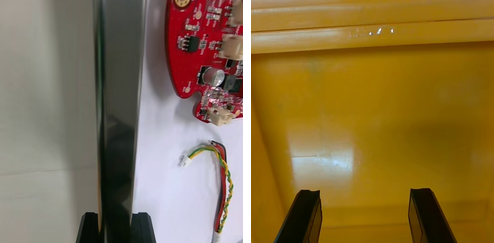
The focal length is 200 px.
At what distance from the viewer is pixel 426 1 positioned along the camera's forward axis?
12.8cm

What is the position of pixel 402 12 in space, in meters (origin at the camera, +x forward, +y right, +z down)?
(0.130, 0.020, -0.075)

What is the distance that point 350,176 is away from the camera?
0.275 metres

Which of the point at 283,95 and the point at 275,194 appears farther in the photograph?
the point at 275,194

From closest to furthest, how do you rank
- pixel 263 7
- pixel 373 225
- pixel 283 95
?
pixel 263 7
pixel 283 95
pixel 373 225

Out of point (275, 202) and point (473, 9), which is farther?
point (275, 202)

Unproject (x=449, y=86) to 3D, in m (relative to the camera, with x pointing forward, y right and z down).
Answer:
(0.222, 0.086, -0.040)

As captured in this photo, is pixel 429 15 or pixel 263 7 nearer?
pixel 429 15

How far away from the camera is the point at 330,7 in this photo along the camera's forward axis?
12.7 centimetres

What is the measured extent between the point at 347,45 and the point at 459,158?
21.0cm

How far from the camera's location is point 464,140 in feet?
0.834

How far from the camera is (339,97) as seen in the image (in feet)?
0.736

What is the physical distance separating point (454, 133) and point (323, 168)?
6.86 inches

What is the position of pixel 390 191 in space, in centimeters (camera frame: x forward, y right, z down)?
(28.9, 2.5, 9.7)

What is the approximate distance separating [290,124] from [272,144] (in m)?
0.039

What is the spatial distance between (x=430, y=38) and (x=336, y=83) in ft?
0.377

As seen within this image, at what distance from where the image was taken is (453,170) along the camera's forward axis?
27.5 cm

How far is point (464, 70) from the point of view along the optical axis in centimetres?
21.4

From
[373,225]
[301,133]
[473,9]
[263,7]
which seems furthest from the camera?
[373,225]

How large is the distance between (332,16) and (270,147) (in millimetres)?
192

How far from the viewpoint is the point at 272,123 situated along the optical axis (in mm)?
238

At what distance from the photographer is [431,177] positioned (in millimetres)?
279

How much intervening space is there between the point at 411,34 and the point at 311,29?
0.070 metres
